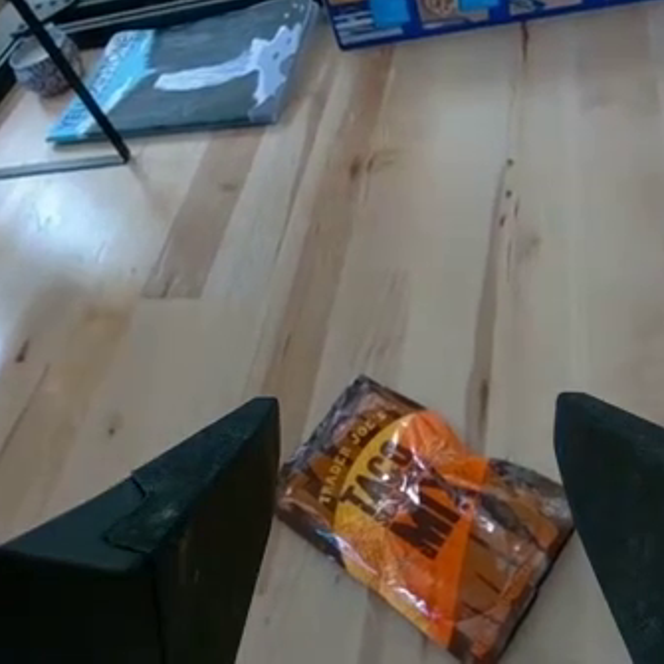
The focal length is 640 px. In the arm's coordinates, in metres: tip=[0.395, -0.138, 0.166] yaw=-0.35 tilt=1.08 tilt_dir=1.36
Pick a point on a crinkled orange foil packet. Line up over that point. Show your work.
Crinkled orange foil packet: pixel (437, 518)
Spot straight below the gripper: (494, 662)
Gap right in the image ≈ -0.014 m
Gap up in the image ≈ 0.047 m
Image right, in the arm's axes = (cos(yaw), sin(yaw)) = (cos(-0.35), sin(-0.35)) = (0.939, -0.343)
Image up, in the arm's axes = (-sin(yaw), cos(yaw)) = (0.343, 0.939)
Move = gap right × image right + gap up × image up = -0.014 × (0.939, -0.343) + 0.047 × (0.343, 0.939) = (0.003, 0.049) m
New position = tip + move = (0.395, -0.138) + (0.003, 0.049) = (0.398, -0.089) m
Distance to move = √(0.003² + 0.049²) = 0.049 m
Lined up to begin with (within 0.02 m)? 0.049 ≥ 0.02, so no
